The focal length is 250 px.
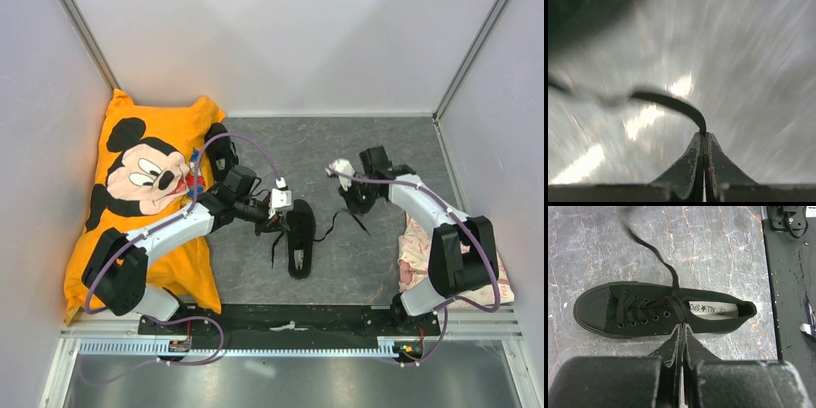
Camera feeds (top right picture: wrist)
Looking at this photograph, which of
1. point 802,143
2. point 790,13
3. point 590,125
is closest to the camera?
point 790,13

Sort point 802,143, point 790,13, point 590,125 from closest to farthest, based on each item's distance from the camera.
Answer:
point 790,13 < point 802,143 < point 590,125

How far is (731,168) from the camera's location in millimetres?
91

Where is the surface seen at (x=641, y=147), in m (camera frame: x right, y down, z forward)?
(-0.039, 0.045, 0.243)

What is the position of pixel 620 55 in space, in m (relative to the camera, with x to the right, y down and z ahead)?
(-0.051, -0.038, 0.216)

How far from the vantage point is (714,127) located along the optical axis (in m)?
0.225

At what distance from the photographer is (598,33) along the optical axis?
0.210 m

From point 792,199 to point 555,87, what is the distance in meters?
0.241

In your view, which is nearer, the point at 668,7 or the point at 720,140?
the point at 668,7

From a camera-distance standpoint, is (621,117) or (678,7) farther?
(621,117)

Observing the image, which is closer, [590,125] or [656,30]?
[656,30]

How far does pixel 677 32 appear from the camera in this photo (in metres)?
0.202

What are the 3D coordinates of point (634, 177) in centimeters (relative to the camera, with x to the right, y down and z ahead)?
(-4.7, 7.7, 25.6)

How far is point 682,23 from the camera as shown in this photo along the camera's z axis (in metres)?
0.199

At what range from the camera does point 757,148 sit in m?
0.226

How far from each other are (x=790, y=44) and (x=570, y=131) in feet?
0.702

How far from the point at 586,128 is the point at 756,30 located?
0.177m

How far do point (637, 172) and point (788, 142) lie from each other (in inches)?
5.91

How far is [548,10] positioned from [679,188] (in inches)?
6.89

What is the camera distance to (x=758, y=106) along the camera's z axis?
21.2 centimetres

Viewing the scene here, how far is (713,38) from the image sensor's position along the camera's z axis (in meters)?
0.199

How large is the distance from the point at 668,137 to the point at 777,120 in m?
0.100

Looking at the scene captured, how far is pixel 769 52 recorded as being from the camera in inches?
7.73
